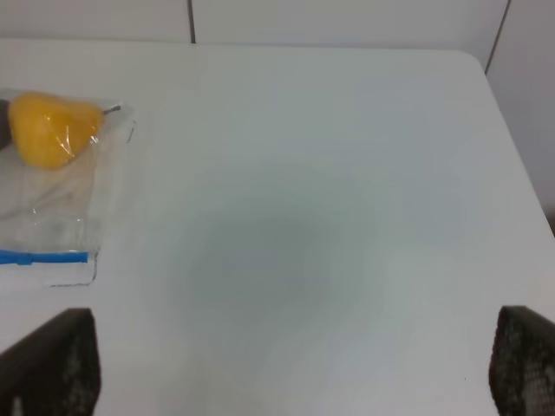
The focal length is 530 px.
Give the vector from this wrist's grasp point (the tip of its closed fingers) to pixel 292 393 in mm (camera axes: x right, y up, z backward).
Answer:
(7, -106, -269)

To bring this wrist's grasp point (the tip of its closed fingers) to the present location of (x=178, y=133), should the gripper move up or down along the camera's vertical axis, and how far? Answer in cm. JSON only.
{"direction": "up", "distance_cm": 11.2}

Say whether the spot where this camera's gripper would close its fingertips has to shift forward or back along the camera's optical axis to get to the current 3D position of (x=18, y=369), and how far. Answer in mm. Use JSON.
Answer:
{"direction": "back", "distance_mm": 25}

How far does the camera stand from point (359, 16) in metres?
0.691

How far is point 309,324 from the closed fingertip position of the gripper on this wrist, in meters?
0.314

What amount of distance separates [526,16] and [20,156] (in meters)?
0.632

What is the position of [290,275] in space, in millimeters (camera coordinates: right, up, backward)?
(10, -58, -458)

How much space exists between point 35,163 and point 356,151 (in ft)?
1.069

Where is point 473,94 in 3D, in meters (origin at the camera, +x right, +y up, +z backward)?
(0.235, 0.140, -0.647)

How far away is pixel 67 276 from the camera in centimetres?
44.9

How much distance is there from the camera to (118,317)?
1.396ft

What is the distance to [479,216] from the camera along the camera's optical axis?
513 mm

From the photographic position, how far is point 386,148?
1.884 feet

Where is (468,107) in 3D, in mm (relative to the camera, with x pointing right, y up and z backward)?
(223, 119, -628)

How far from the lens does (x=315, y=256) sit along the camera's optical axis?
0.473 m

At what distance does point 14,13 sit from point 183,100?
278mm

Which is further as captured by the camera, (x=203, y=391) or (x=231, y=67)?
(x=231, y=67)

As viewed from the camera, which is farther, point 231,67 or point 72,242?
point 231,67

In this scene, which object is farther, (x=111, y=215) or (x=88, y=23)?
(x=88, y=23)

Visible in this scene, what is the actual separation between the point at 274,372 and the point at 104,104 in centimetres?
37.4

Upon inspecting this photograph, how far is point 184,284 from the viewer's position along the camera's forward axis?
44.8 cm

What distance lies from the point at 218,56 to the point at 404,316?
0.417m

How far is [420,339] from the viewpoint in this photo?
422 millimetres

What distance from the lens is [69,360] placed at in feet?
0.383

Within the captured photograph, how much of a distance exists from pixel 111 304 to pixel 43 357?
34.7cm
